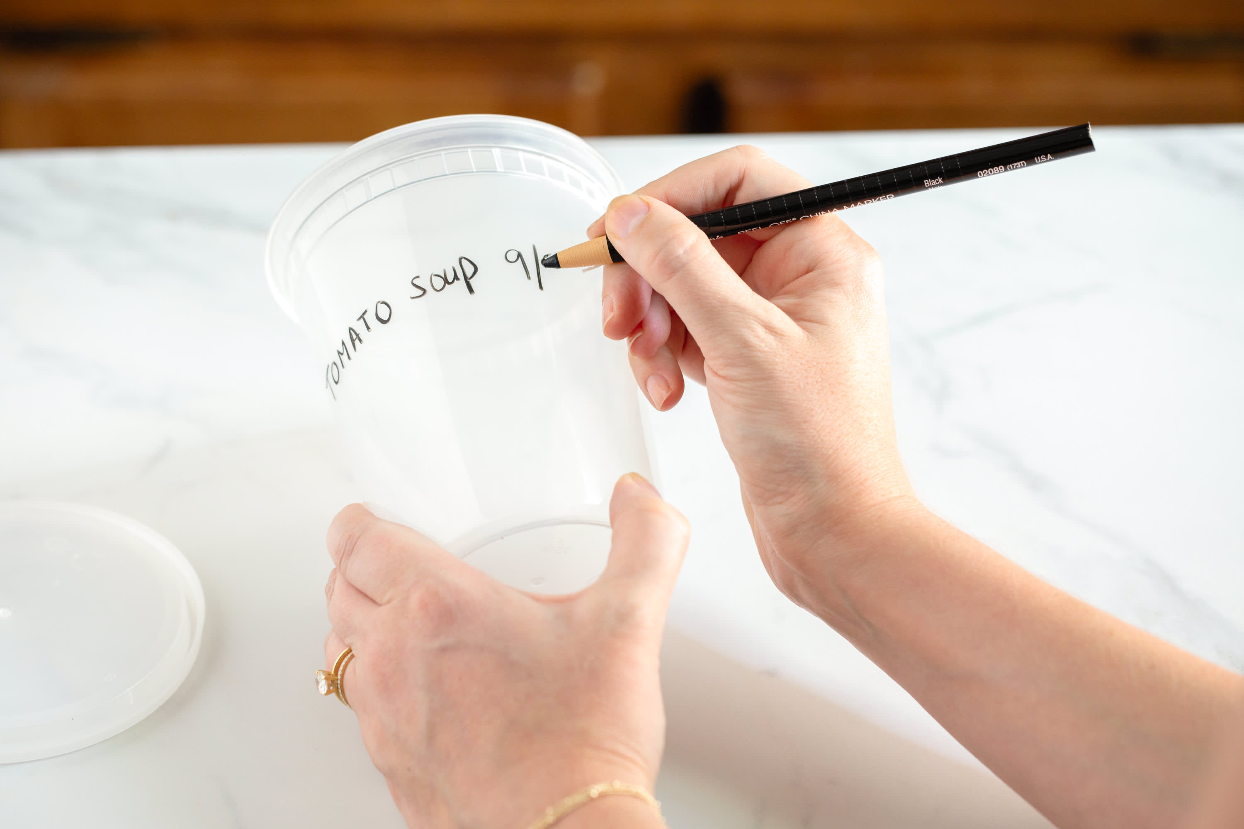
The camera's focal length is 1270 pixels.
At what distance from the camera does the plastic deli container at x=468, y=340 appear? Tell me briefly.
=> About 14.6 in.
Roughly how long would you say the plastic deli container at x=468, y=340 is? Answer in a sentence.
=> I'd say 5.7 in.
Measure the china marker pencil at x=858, y=190 for me, longest side. Answer in a sentence.
=> I make the china marker pencil at x=858, y=190 about 7.0 in.
